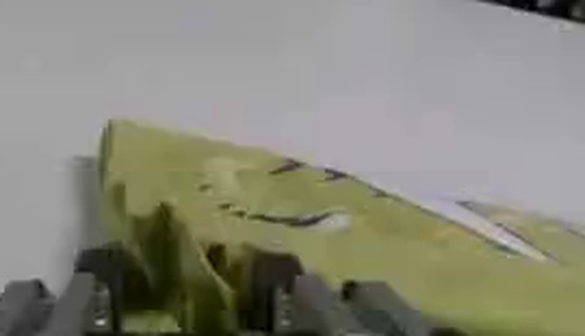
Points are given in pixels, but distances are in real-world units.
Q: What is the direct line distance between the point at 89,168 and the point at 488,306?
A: 5.8 inches.
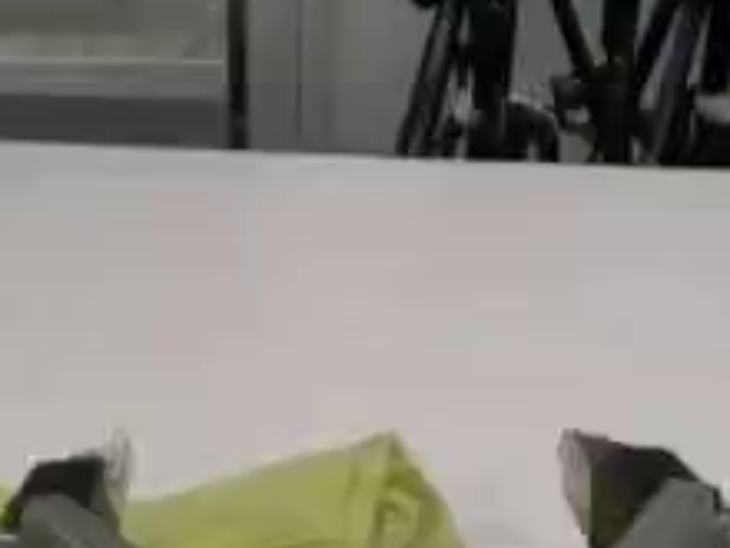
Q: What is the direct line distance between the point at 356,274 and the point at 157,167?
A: 7.2 inches.
